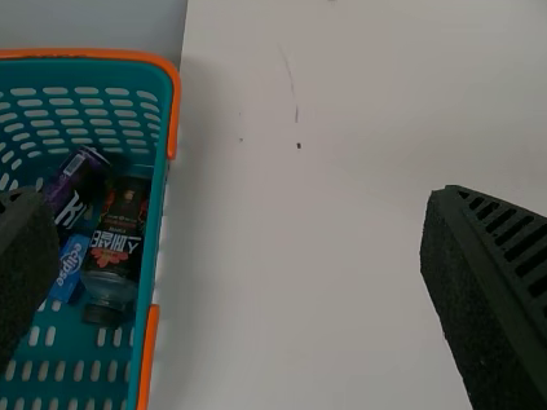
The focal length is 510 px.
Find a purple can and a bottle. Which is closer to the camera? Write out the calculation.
Purple can: pixel (82, 177), depth ≈ 57.2 cm
Bottle: pixel (110, 273), depth ≈ 51.2 cm
Compare the depths: 51.2 < 57.2
Closer to the camera: bottle
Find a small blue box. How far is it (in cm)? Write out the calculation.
Location: (75, 247)
Endpoints: (60, 300), (78, 235)
Apparent size = sqrt((78 - 60)^2 + (300 - 235)^2) = 67 px
Actual size ≈ 7.2 cm
Depth = focal length * actual size / apparent size = 510 * 7.2 / 67 = 54.8 cm
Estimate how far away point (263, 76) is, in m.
0.540
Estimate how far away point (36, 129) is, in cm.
58.9
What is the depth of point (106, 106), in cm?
55.7
